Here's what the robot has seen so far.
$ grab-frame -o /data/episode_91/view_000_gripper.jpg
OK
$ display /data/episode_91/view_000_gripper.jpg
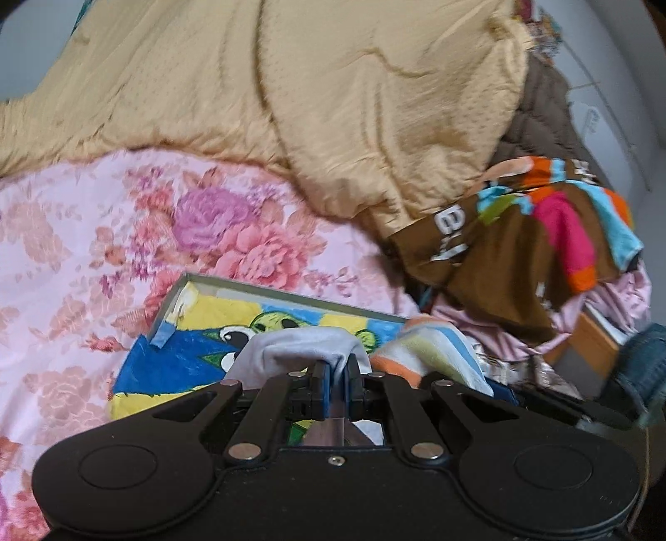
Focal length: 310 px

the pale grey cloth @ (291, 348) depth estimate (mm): 142
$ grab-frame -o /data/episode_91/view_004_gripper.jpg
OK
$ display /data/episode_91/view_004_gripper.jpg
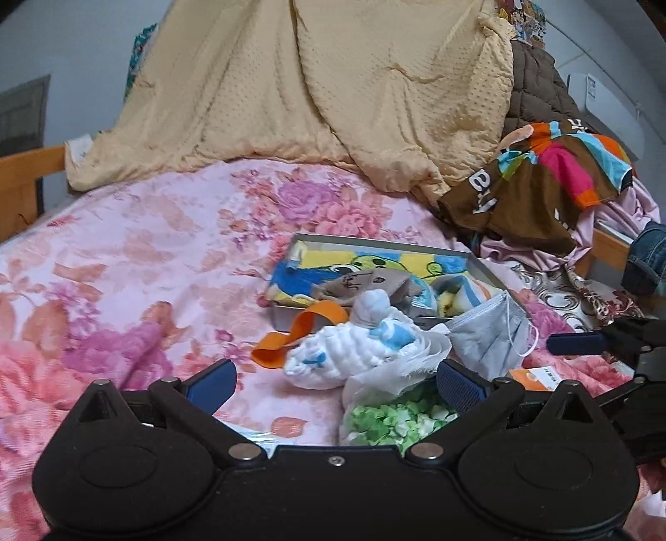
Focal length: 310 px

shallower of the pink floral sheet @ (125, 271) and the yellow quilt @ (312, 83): pink floral sheet
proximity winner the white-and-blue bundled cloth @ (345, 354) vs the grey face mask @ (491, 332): white-and-blue bundled cloth
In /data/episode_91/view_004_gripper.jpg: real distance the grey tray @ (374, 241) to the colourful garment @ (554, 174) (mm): 421
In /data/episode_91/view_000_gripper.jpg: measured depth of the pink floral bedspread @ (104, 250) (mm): 329
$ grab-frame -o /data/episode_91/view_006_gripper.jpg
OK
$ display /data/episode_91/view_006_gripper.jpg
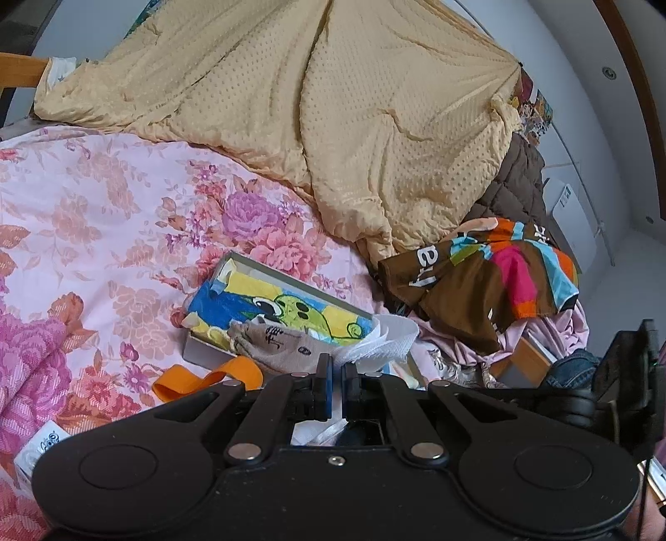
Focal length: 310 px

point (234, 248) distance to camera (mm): 540
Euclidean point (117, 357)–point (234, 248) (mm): 337
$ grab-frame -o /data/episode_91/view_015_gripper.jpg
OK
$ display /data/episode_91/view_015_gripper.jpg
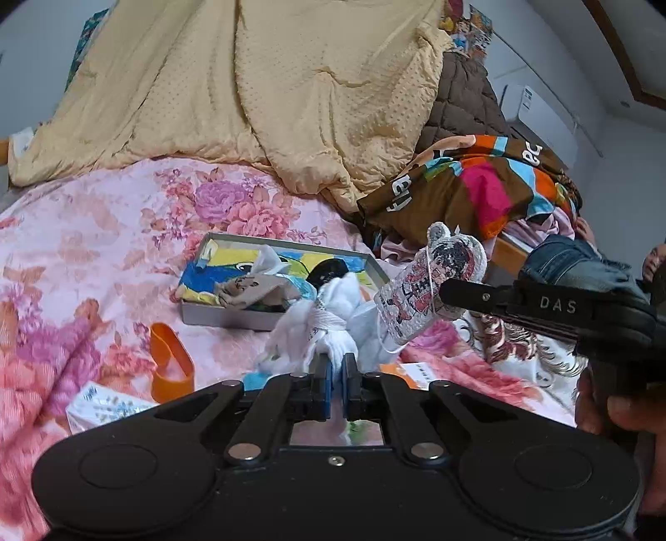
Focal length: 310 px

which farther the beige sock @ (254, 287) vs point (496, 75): point (496, 75)
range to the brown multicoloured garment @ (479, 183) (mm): 607
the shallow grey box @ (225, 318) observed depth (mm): 402
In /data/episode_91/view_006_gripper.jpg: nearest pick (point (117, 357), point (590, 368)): point (117, 357)
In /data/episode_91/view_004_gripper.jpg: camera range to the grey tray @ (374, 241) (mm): 583
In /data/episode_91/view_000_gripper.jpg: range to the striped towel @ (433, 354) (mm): 188
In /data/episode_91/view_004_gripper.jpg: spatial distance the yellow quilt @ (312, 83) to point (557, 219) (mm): 725
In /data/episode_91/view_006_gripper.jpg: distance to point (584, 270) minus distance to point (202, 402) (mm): 1610
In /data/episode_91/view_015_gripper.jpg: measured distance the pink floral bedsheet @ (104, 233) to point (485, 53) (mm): 1827
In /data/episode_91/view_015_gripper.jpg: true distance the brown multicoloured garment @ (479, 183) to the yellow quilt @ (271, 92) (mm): 657
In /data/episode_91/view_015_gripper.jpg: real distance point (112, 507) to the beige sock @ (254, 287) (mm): 323
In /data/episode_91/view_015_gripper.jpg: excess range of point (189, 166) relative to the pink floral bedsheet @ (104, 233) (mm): 215
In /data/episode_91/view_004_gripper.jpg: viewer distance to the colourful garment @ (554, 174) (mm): 503
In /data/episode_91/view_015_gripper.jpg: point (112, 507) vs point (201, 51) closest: point (112, 507)
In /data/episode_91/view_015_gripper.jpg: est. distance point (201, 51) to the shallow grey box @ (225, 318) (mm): 826
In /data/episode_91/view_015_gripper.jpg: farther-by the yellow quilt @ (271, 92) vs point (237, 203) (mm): 133
